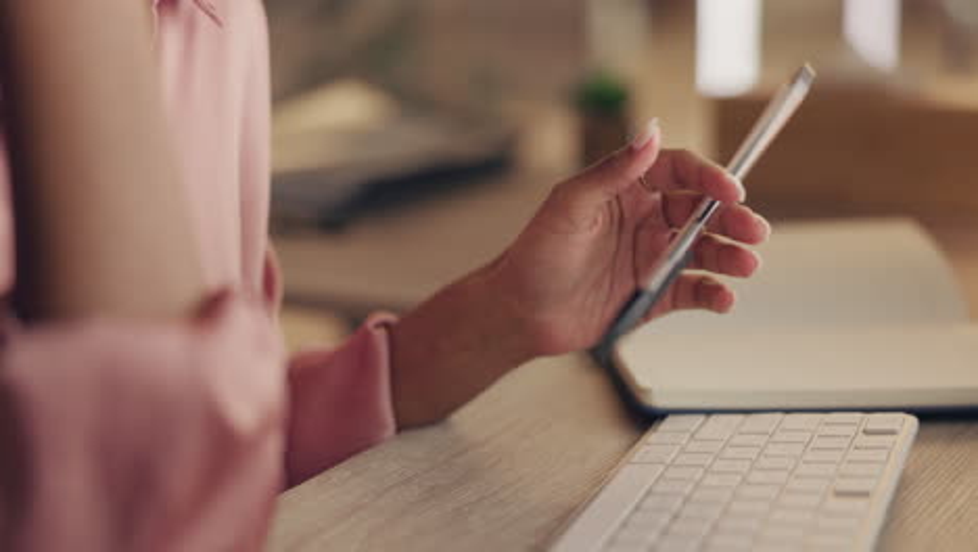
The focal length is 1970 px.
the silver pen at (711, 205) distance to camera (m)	0.784
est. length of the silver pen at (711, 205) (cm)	13.5
